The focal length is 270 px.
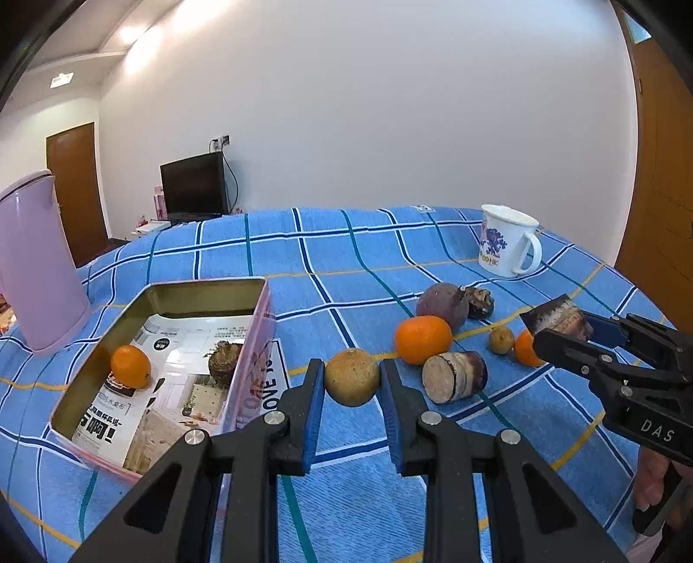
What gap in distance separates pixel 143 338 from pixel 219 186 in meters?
1.630

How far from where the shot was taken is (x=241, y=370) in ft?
0.494

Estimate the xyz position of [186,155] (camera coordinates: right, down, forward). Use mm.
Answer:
(-1319, -1152, 1622)

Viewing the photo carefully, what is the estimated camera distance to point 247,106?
4.212 feet

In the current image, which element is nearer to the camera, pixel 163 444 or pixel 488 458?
pixel 488 458

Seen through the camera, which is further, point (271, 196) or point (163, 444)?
point (271, 196)

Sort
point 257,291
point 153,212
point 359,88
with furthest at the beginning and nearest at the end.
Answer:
1. point 153,212
2. point 359,88
3. point 257,291

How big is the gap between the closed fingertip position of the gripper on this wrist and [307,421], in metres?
0.054

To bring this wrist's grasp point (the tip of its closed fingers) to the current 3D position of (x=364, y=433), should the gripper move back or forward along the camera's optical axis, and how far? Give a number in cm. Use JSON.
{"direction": "forward", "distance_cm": 2.9}

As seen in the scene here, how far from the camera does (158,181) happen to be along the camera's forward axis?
1.863m

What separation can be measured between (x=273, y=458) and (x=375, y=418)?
0.117m

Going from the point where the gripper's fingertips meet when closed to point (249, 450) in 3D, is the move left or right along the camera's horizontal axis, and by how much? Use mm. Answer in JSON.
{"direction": "left", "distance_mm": 28}

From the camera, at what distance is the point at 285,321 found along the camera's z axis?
261mm

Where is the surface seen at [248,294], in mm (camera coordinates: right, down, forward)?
(-100, -4, 251)

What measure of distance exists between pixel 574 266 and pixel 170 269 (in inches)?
25.13

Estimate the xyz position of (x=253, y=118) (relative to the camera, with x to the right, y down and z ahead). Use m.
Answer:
(-0.608, -1.135, 1.318)

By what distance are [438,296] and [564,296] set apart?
11.7 centimetres

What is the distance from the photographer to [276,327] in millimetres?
254

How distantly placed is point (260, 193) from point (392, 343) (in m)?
1.645

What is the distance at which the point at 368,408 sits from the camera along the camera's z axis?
0.176 metres

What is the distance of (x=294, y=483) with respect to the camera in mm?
127

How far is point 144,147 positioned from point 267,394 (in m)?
2.988

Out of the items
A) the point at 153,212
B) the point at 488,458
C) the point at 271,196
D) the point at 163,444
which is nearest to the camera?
the point at 488,458

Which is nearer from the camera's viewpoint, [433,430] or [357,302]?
[433,430]

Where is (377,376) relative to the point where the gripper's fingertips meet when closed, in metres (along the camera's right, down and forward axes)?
(0.012, -0.002, -0.021)

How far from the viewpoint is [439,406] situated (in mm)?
178

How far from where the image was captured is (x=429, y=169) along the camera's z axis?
1.170 metres
